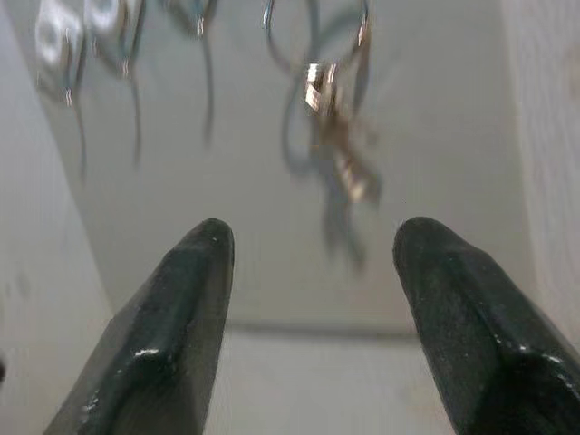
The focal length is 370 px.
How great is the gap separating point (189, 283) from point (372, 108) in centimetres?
10.9

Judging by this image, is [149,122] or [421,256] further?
[149,122]

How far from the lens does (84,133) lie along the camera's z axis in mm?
248

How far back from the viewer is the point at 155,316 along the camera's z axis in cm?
6.0

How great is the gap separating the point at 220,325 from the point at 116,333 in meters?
0.027

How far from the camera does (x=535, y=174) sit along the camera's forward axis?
0.124m

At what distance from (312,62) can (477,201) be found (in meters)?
0.087

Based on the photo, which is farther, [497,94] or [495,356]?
[497,94]

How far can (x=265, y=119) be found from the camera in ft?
0.568

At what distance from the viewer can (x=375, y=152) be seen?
0.489 feet

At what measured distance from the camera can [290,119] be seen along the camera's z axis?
166 mm

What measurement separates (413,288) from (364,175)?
0.073m

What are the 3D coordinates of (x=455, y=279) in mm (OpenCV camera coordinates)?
(31, 13, 68)

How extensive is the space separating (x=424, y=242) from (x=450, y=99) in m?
0.072

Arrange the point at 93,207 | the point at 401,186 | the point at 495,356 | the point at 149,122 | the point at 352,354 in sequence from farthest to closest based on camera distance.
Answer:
the point at 93,207 > the point at 149,122 > the point at 352,354 > the point at 401,186 > the point at 495,356

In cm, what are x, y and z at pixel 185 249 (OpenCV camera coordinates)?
(-2.2, 0.8, 7.7)

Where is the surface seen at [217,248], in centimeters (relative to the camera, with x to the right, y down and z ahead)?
(-1.6, 0.8, 8.2)

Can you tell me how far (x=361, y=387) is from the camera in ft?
0.600

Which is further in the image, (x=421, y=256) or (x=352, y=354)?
(x=352, y=354)

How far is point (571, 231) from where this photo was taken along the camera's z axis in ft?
0.400

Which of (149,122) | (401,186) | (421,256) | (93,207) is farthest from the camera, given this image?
(93,207)

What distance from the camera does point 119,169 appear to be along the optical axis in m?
0.240

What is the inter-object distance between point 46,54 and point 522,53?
26.3 cm
